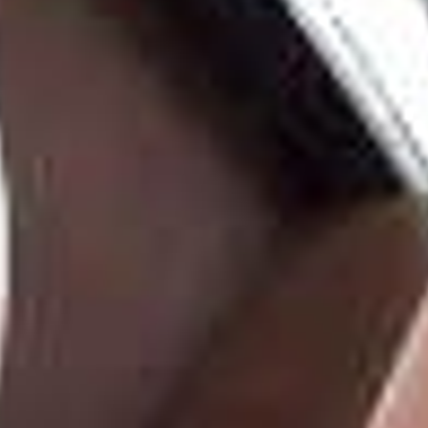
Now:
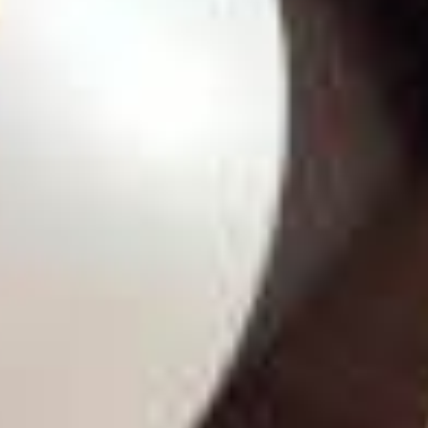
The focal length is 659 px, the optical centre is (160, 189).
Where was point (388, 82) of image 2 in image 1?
[238, 144]
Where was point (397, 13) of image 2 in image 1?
[237, 72]
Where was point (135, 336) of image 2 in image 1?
out of view
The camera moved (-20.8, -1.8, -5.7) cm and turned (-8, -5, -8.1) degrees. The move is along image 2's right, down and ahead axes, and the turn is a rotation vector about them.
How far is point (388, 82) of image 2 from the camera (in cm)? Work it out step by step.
In image 1: (238, 144)
Lens distortion: too large to triangulate
Depth ≈ 149.9 cm
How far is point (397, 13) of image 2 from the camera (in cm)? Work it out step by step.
In image 1: (237, 72)
Lens distortion: too large to triangulate
Depth ≈ 149.0 cm
